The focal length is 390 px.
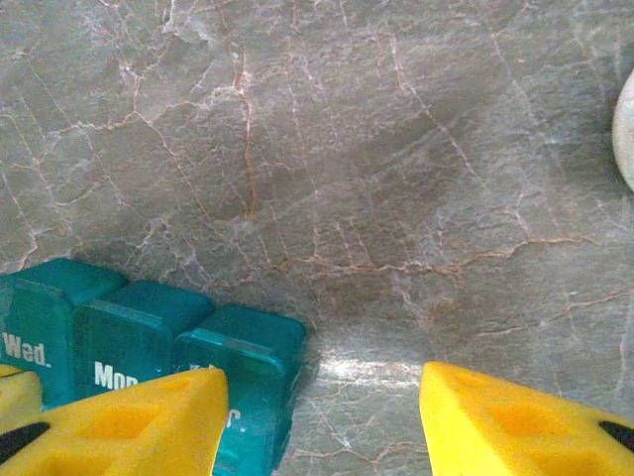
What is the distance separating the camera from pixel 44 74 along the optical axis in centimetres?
11.1

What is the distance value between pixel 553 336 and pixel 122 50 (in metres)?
0.133

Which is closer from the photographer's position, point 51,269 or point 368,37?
point 368,37

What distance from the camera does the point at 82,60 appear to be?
0.107m

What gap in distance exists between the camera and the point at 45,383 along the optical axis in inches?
4.17

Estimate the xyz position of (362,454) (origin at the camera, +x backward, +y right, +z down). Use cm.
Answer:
(-11.4, 1.2, 6.5)

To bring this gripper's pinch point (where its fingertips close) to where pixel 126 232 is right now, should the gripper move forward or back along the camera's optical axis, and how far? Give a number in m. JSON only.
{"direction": "forward", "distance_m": 0.023}

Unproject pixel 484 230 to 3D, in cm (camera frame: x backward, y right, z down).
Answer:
(-9.2, 3.9, -0.1)

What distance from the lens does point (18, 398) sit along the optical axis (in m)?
0.099

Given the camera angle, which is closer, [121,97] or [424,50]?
[424,50]

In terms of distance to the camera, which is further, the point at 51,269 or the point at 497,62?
the point at 51,269

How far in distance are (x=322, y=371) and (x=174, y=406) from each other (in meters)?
0.051

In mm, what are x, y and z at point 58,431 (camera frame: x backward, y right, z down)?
(-61, -42, 31)

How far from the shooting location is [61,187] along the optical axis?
11.8cm

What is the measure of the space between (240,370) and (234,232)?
0.122 ft

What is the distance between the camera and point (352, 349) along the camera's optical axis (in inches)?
4.22

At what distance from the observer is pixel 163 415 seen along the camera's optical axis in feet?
0.216

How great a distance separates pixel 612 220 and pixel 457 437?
0.058 metres

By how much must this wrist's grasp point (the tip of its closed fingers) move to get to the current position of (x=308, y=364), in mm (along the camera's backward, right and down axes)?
(-18, -4, 2)

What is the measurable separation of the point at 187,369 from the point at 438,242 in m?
0.068

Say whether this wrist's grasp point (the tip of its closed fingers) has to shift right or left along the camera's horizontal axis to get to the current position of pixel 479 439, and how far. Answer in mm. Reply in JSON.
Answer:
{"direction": "right", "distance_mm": 25}

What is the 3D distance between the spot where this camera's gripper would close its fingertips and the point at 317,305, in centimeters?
2.1

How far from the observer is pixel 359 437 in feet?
0.371

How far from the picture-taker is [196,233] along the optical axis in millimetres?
110

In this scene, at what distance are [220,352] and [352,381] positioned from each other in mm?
40
